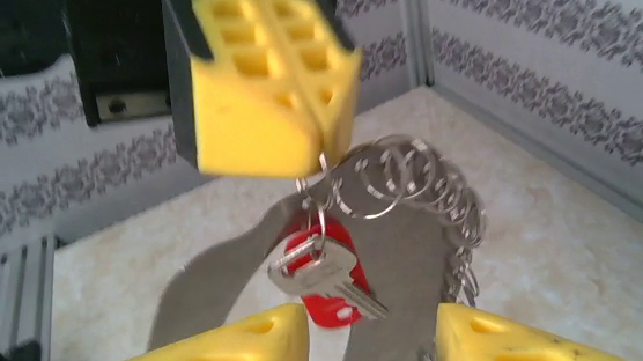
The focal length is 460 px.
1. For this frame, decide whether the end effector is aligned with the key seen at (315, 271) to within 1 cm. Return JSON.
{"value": false}
